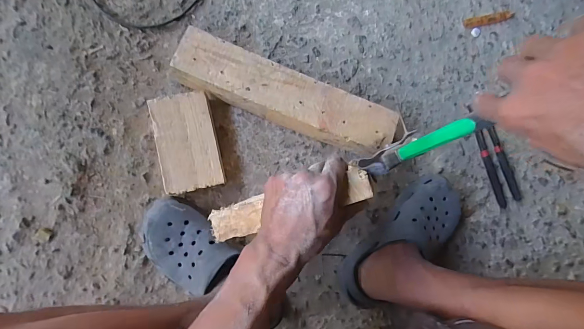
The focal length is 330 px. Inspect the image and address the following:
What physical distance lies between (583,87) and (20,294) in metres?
0.778

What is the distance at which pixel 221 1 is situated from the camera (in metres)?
0.648

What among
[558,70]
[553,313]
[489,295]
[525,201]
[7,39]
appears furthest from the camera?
[525,201]

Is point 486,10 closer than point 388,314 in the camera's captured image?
No

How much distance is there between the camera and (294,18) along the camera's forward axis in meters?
0.665

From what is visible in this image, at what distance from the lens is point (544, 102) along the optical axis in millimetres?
209

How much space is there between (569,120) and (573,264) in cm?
69.9

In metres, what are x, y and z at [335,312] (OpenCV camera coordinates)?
(0.082, 0.283, 0.619)

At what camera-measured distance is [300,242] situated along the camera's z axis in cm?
33.1

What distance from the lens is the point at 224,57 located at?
1.801ft

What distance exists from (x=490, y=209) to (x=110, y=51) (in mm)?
813

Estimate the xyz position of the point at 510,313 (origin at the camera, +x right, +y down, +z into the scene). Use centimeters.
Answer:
(28.1, 19.1, 41.4)

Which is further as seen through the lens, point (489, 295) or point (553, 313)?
point (489, 295)

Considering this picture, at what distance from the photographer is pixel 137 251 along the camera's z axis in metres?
0.583

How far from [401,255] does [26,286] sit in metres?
0.633

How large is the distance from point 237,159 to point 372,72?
32.7cm

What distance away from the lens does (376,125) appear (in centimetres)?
56.7

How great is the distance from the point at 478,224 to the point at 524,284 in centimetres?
25.6

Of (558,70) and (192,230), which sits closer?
(558,70)

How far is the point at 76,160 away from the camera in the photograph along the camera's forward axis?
576mm

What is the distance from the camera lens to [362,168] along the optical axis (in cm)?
36.9

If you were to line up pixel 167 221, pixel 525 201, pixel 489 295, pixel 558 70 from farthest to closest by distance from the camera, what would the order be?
pixel 525 201 > pixel 167 221 > pixel 489 295 > pixel 558 70

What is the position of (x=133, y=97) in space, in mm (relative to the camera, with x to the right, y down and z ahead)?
(-292, -123, 605)
